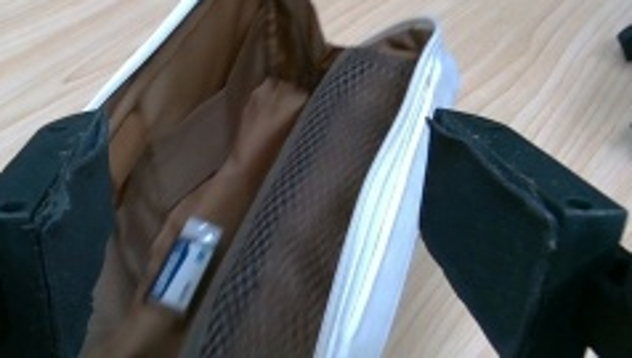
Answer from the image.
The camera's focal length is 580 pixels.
- I want to know how far the surface at (35, 316) is from the camera. Report lengths in centimeters.
= 7.3
- What's the depth of the surface at (171, 340) in this frame? Report lengths in centimeters.
= 23.1
- Any idea how far the surface at (139, 303) is from the surface at (35, 316)? Report lengths in centimeters.
= 16.8
- Please give distance of the surface at (171, 340) from the surface at (402, 160). Report lengths in centimeters.
= 11.7
- How far is the surface at (139, 303) from me, looking through this camera? Report lengths in centimeters.
= 23.3
